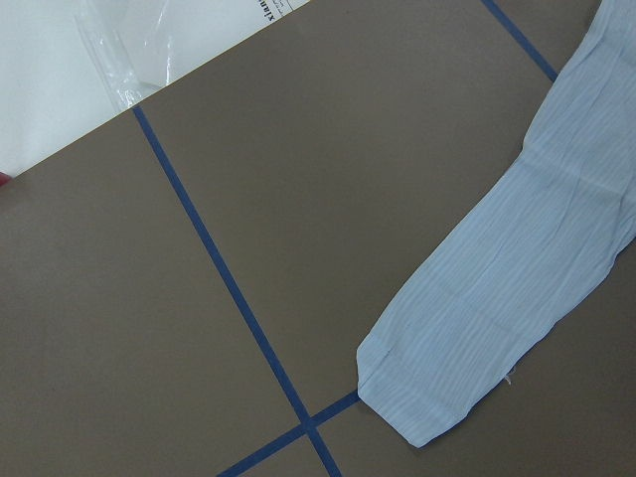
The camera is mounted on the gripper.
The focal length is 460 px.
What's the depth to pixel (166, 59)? Measured from the camera, pixel (166, 59) is 65.6cm away.
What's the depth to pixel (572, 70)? Measured from the camera, pixel (572, 70) is 48.4cm away.
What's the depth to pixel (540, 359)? Measured from the camera, pixel (540, 359) is 42.3cm away.
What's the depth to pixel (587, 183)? Measured from the camera, pixel (587, 183) is 45.4cm away.
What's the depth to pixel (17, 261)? Measured from the camera, pixel (17, 261) is 50.4cm away.
